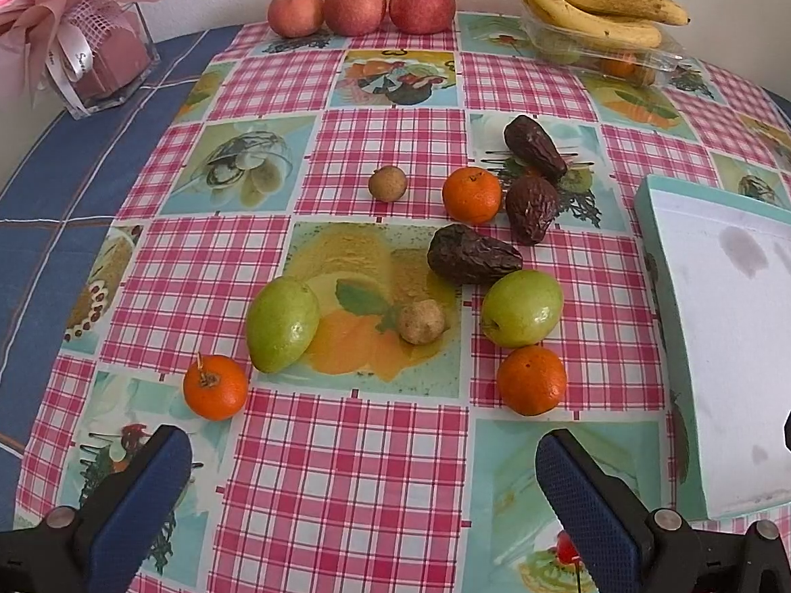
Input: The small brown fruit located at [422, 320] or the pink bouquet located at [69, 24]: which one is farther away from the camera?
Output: The pink bouquet
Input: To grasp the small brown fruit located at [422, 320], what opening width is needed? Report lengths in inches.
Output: Approx. 1.0 inches
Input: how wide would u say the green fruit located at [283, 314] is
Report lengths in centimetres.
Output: Approx. 3.8 centimetres
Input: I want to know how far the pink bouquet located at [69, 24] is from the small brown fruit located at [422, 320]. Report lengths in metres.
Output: Approx. 0.467 metres
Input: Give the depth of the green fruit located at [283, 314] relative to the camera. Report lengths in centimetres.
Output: Approx. 21.1 centimetres
